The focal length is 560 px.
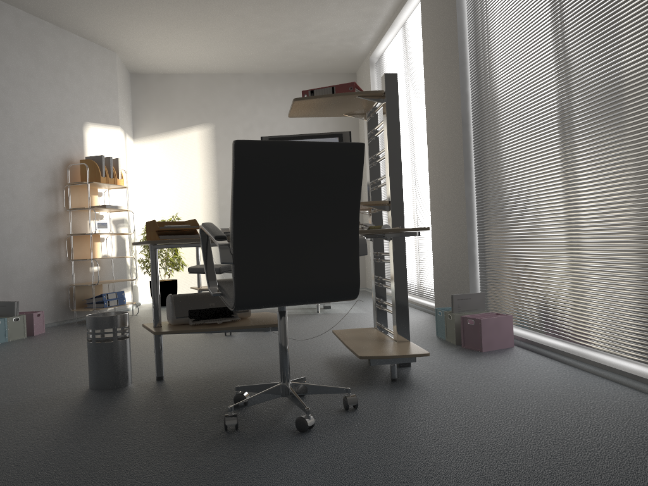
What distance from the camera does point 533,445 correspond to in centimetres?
180

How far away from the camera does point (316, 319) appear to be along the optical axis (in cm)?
501

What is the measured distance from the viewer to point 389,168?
9.76 feet

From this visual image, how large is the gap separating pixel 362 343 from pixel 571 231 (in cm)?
125

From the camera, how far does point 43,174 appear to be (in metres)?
5.42

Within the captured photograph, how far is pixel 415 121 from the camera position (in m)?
5.53

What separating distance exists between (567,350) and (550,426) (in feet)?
3.62

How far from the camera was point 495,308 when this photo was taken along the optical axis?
3890 millimetres

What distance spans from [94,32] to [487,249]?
182 inches

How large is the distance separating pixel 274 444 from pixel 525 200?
2252 millimetres

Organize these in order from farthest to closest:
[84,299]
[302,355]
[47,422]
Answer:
[84,299] > [302,355] > [47,422]

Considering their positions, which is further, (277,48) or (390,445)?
(277,48)

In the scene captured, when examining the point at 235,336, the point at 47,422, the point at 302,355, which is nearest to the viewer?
the point at 47,422

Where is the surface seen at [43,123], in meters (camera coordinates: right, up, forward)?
(-2.72, 1.16, 5.45)

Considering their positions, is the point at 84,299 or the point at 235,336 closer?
the point at 235,336

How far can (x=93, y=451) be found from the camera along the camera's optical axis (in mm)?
1939

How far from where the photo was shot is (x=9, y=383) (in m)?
3.05

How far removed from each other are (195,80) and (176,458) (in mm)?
6375

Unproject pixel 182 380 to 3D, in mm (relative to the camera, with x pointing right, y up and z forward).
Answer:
(-736, -716, 2921)

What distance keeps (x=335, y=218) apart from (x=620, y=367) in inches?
60.0

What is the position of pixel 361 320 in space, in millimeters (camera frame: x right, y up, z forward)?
(317, -663, 4799)

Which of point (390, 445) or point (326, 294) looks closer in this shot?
point (390, 445)

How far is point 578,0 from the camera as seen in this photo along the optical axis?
9.79 feet
